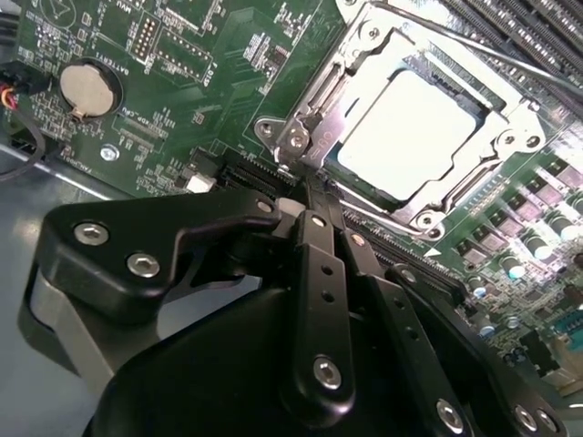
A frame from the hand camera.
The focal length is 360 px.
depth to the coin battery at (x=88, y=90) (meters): 0.136
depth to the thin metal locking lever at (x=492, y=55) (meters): 0.128
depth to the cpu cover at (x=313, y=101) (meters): 0.135
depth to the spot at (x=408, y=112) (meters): 0.134
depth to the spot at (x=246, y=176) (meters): 0.155
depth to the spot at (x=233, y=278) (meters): 0.108
